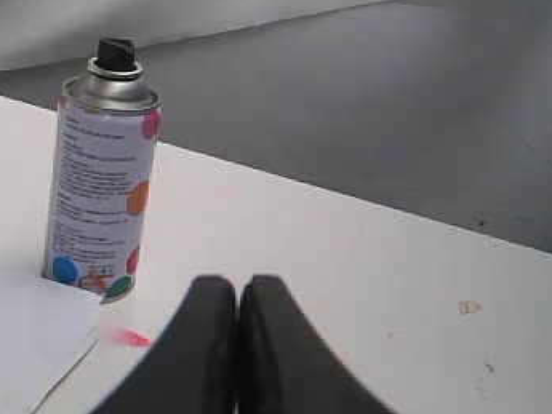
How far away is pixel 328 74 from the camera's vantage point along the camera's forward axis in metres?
0.986

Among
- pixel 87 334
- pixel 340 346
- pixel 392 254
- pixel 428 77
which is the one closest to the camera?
pixel 87 334

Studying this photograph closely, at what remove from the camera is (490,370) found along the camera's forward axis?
1.722 feet

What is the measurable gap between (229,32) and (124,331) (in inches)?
23.28

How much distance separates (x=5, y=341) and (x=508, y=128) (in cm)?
72.0

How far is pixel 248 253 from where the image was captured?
0.589 m

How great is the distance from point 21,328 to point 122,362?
6.2 centimetres

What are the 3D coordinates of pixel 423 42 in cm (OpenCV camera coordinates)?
(17.7, -19.9, 95.7)

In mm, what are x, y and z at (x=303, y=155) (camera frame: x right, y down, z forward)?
(36, -67, 1032)

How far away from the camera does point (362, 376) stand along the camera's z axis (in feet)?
1.600

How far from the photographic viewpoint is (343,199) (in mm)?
712

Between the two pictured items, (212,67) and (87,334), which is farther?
(212,67)

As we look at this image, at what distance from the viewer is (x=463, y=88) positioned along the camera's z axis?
0.975 metres

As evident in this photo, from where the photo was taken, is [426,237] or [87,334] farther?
[426,237]

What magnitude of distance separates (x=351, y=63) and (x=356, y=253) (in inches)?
16.28

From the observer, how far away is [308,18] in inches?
37.94

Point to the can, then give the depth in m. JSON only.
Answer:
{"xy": [101, 191], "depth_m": 0.454}

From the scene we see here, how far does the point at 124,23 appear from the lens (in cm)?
99.4
